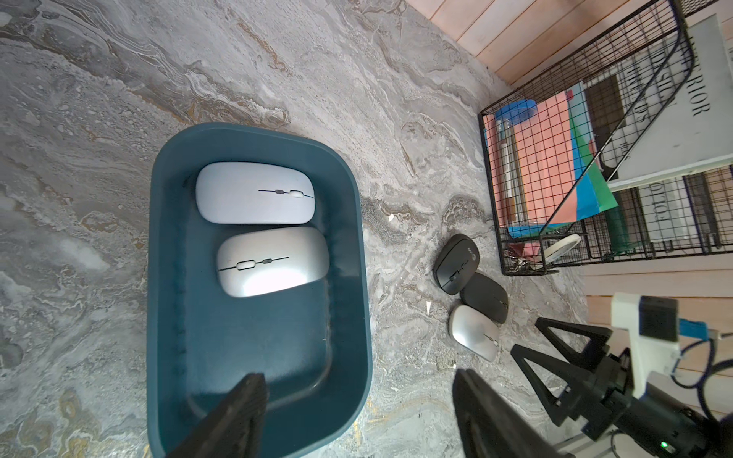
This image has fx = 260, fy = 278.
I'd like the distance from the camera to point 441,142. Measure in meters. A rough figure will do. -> 0.44
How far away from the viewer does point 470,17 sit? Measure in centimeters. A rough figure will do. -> 50
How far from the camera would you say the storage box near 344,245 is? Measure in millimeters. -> 272
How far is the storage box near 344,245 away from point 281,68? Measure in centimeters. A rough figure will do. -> 21
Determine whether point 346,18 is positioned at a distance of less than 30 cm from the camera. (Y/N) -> N
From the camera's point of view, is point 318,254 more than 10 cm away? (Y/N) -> Y
